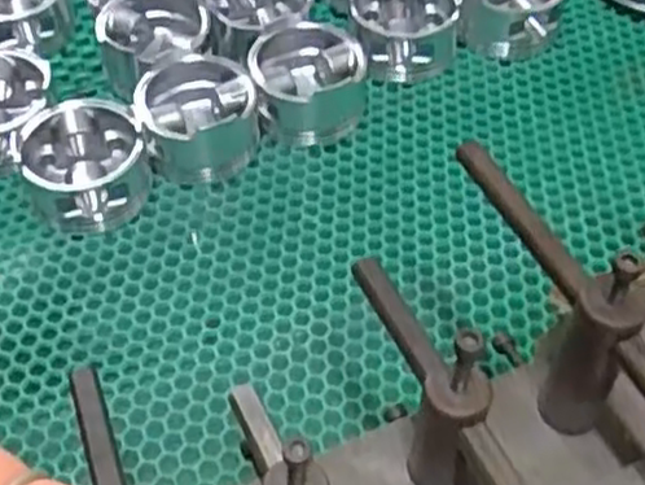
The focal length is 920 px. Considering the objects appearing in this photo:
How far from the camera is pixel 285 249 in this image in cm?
58.0

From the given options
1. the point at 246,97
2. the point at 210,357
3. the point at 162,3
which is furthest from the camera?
the point at 162,3

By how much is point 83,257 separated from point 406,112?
251mm

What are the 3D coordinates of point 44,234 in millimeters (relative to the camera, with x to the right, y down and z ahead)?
(-177, -5, 578)

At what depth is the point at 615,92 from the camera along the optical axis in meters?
0.687

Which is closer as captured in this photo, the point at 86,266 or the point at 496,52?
the point at 86,266

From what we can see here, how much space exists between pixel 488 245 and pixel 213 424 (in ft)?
0.683

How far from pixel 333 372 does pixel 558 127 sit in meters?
0.264

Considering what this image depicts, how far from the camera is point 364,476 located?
0.363 meters

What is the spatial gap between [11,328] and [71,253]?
6.4 centimetres

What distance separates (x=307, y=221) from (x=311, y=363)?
10.8 cm

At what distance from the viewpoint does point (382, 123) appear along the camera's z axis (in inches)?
25.66

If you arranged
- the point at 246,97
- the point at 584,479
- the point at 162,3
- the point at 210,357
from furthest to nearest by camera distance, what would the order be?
1. the point at 162,3
2. the point at 246,97
3. the point at 210,357
4. the point at 584,479

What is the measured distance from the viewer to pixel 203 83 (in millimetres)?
632

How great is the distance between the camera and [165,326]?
54.1cm

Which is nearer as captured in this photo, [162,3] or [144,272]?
[144,272]

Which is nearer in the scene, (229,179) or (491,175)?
(491,175)

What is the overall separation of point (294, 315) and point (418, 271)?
8.3 cm

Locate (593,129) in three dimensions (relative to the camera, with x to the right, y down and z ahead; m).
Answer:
(0.194, -0.081, 0.662)

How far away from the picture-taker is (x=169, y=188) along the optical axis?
605mm

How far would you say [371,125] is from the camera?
64.9cm

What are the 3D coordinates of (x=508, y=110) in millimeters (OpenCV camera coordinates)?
(134, -95, 666)

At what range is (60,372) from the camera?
0.522 metres
